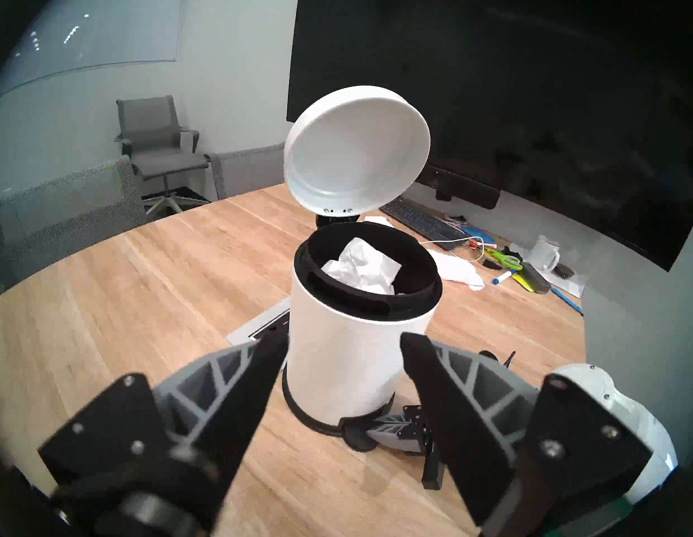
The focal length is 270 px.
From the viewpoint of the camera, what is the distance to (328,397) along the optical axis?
0.325 m

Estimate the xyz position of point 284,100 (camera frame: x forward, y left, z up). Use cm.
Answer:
(139.1, 33.7, 91.8)

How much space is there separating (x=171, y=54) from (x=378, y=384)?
8.815 ft

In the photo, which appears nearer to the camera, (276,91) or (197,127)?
(276,91)

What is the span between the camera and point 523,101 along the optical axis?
2.359 feet

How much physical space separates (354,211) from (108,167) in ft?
2.403

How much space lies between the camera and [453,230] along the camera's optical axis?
3.153ft

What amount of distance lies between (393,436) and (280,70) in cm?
166.4

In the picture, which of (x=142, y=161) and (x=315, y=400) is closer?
(x=315, y=400)

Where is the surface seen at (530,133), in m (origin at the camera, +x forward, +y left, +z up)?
(0.746, -0.567, 0.413)

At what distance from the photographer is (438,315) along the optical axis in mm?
613

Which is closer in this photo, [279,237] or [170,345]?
[170,345]

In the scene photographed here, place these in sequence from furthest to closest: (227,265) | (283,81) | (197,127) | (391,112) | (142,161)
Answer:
(197,127)
(142,161)
(283,81)
(227,265)
(391,112)

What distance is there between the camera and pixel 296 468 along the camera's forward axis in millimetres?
323

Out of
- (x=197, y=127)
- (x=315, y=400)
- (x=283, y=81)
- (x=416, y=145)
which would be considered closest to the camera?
(x=416, y=145)

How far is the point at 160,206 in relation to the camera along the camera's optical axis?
2010mm

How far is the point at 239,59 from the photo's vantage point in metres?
1.450

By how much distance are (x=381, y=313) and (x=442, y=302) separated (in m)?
0.457

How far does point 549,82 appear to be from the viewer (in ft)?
2.134

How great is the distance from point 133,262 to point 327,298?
22.83 inches

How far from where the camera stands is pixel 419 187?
117.7 centimetres

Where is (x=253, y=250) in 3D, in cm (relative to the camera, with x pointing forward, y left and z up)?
(70.2, 24.2, 4.8)

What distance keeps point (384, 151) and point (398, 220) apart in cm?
67.4
